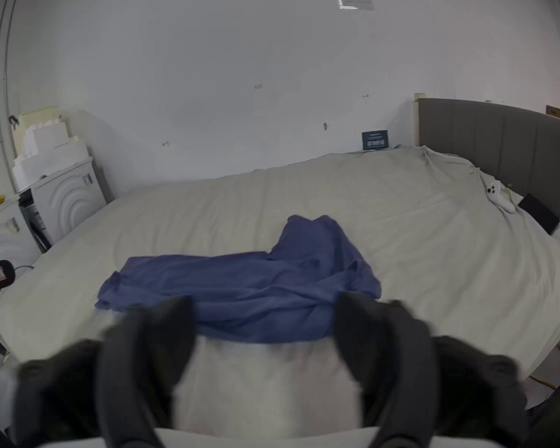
Depth to point x=98, y=145, please.
Answer: About 111.3 cm.
Point x=406, y=176 is how far from point x=314, y=184?
Answer: The distance is about 36.9 cm.
Tell me which of point x=180, y=65 and point x=406, y=176 is more distant from the lens.
Answer: Point x=180, y=65 is further.
farther from camera: point x=264, y=237 than point x=131, y=143? Reply YES or NO.
Answer: NO
Between point x=314, y=184 and point x=209, y=79, how much farther out is the latter?
Answer: Point x=209, y=79 is 15.8 cm farther back.
What's the distance between point x=131, y=143 and point x=180, y=65?
Answer: That's roughly 61.4 cm.
Report the point-to-point distance between point x=209, y=79 and point x=264, y=237.
Answer: 100.7 cm
